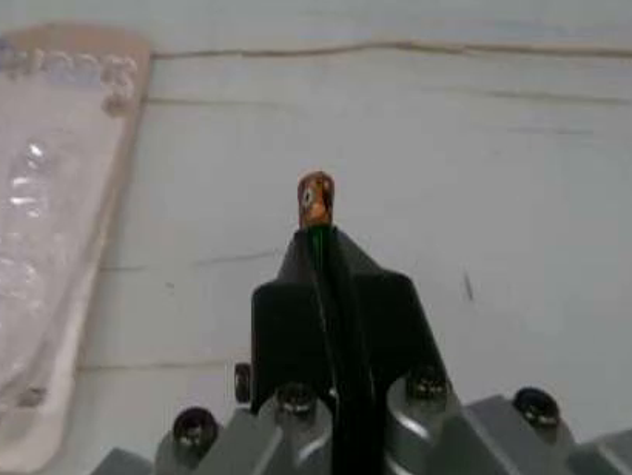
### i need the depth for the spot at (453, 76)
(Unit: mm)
I'd say 264 millimetres.

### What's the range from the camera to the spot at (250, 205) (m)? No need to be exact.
It's roughly 0.22 metres from the lens.

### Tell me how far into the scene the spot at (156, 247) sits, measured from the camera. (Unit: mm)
The camera is 204 millimetres from the spot at (156, 247).

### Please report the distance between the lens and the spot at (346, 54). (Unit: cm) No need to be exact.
Roughly 27 centimetres from the viewpoint.

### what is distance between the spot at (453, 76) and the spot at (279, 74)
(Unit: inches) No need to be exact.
I'd say 4 inches.

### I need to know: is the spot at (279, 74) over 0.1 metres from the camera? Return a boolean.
true

